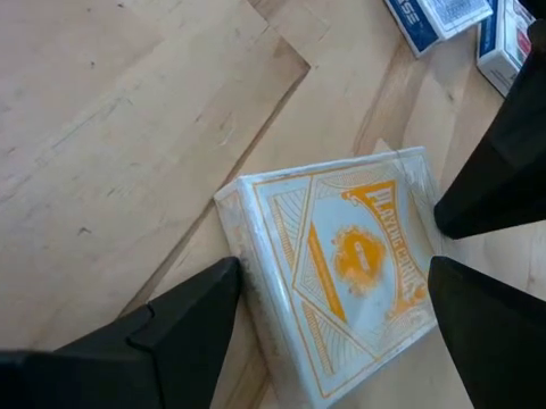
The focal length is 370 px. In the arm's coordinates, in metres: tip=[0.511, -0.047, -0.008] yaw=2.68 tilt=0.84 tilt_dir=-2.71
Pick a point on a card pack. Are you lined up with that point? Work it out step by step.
Card pack: pixel (332, 289)
Going straight down, the gripper lands at: (336, 271)
Gap right in the image ≈ -0.003 m
Gap up in the image ≈ -0.005 m
Image right, in the arm's axes = (cos(yaw), sin(yaw)) = (cos(2.68), sin(2.68)) = (-0.895, 0.445)
Image up, in the arm's axes = (-sin(yaw), cos(yaw)) = (-0.445, -0.895)
Move = gap right × image right + gap up × image up = -0.003 × (-0.895, 0.445) + (-0.005) × (-0.445, -0.895) = (0.005, 0.003) m
Goal = tip + move = (0.511, -0.047) + (0.005, 0.003) = (0.516, -0.044) m
Distance to move = √(0.005² + 0.003²) = 0.006 m
Lined up (within 0.02 m)? 0.006 < 0.02, so yes
